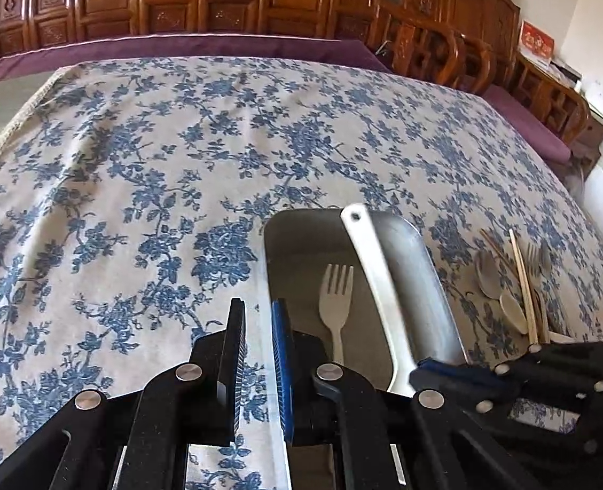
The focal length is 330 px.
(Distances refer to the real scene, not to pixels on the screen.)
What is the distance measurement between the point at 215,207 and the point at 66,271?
0.146 m

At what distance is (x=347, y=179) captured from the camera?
0.356 m

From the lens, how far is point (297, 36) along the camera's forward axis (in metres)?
1.061

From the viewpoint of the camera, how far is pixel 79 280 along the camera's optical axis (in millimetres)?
216

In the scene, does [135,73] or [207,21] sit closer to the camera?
[135,73]

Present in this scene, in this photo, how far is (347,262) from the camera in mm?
274

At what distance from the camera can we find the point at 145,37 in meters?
0.883

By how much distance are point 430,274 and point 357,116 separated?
0.317 meters

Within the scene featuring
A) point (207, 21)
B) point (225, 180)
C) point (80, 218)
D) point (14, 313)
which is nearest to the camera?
point (14, 313)

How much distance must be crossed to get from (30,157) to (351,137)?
1.361 ft

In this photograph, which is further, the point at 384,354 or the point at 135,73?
the point at 135,73

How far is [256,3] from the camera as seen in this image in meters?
0.950

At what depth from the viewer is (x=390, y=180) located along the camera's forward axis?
37.2 cm

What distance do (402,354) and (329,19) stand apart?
1.261 meters

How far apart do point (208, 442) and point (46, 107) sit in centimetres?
51.2

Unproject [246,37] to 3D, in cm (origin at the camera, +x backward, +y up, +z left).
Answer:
(-96.3, 71.9, 17.1)

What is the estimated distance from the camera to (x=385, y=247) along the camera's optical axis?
0.265 meters

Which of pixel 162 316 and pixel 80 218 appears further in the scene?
pixel 80 218

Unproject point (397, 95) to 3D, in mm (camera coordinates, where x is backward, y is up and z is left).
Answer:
(-554, 274, -188)

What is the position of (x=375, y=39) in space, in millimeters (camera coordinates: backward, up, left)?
(-1076, 784, -312)

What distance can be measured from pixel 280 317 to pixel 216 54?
94.5 centimetres

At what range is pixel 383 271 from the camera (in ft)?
0.624

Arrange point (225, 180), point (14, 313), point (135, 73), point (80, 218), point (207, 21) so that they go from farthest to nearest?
point (207, 21)
point (135, 73)
point (225, 180)
point (80, 218)
point (14, 313)
